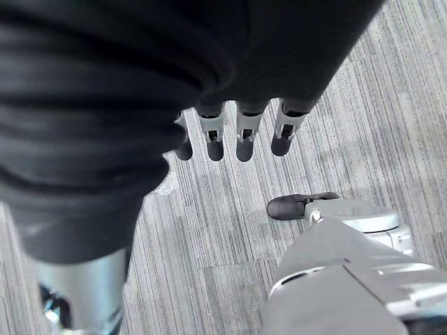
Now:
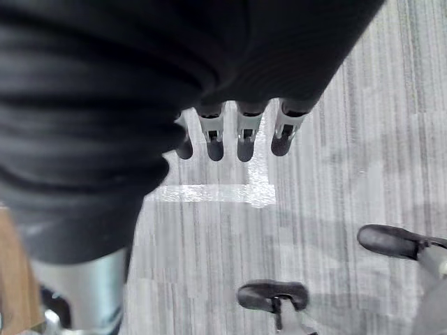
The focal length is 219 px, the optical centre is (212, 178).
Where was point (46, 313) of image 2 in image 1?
on the gripper
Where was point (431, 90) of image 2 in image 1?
hidden
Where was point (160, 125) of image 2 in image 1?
on the gripper
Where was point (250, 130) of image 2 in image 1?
on the gripper
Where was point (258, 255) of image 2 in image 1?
[185, 233]
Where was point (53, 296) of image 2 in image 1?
on the gripper
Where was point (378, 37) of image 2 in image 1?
hidden
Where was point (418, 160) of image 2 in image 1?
hidden
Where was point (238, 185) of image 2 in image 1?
hidden
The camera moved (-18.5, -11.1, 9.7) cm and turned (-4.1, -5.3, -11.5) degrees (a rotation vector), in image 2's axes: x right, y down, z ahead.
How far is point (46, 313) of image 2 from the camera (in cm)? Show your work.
Match in image 1: it moves with the camera, so can't triangulate
Estimated depth ≈ 7.8 cm
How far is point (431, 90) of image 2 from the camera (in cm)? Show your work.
Match in image 1: hidden, so can't triangulate
Estimated depth ≈ 48.1 cm
